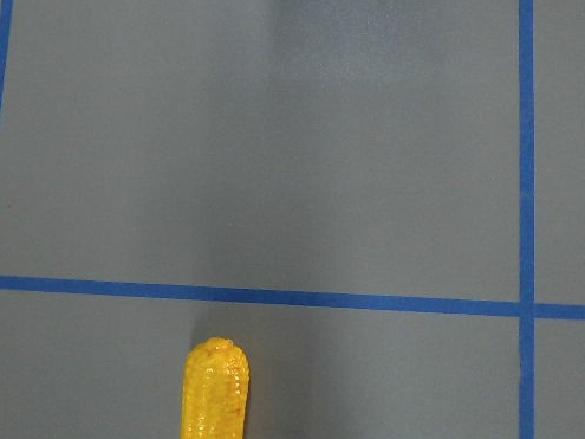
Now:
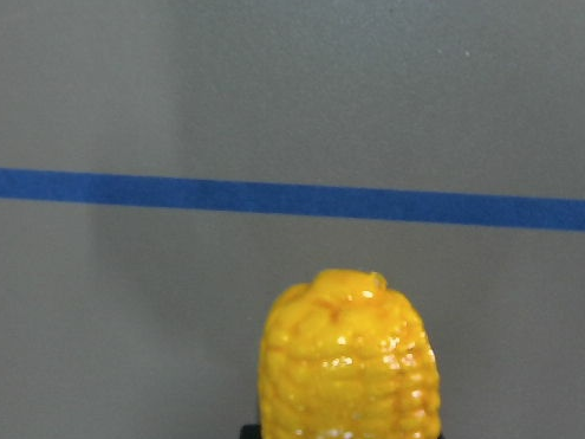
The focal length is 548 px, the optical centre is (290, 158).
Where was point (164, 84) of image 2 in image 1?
[110, 238]
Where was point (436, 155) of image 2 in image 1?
[230, 270]
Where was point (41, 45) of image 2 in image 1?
[57, 221]
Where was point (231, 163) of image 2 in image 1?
[139, 275]
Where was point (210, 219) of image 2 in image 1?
[130, 300]
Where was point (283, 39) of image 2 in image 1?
[163, 218]
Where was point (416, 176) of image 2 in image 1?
[221, 280]
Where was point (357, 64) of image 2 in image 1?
[195, 229]
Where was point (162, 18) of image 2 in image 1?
[110, 208]
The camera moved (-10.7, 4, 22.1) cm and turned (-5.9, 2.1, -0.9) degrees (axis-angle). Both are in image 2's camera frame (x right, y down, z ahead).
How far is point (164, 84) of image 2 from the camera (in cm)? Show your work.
Same point in image 1: (110, 238)
Lens distortion: small
With the camera's turn undone = (110, 238) rotated by (5.9, -2.1, 0.9) degrees = (88, 179)
Disparity in y = 179 - 84 = 95 px
Pixels from centre = 179 - 158 = 21 px
Depth = (focal length * move down - pixels from centre * move ahead) / disparity = (548 * 4 - 21 * 22.1) / 95 = (2192 - 464.1) / 95 = 1727.9 / 95 = 18.2 cm
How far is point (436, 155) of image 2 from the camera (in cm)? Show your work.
Same point in image 1: (230, 270)
Lens distortion: small
With the camera's turn undone = (230, 270) rotated by (5.9, -2.1, 0.9) degrees = (209, 212)
Disparity in x = 209 - 436 = -227 px
Pixels from centre = 209 - 290 = -81 px
Depth = (focal length * move right - pixels from centre * move ahead) / disparity = (548 * (-10.7) - (-81) * 22.1) / (-227) = (-5863.6 - (-1790.1)) / (-227) = -4073.5 / (-227) = 17.9 cm
